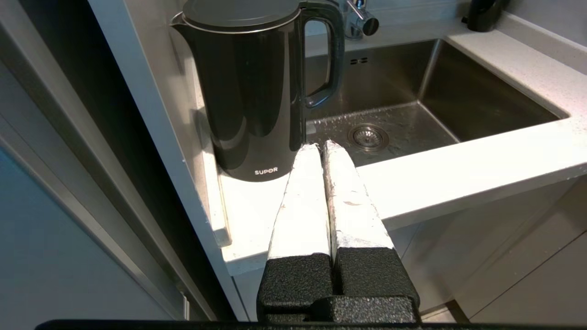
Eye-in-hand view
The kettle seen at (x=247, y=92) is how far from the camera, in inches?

About 13.6 inches.

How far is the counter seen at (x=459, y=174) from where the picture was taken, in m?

0.464 meters or so.

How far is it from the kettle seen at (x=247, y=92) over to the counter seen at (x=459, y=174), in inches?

About 13.7 inches, straight-line.

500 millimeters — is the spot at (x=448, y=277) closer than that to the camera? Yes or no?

no

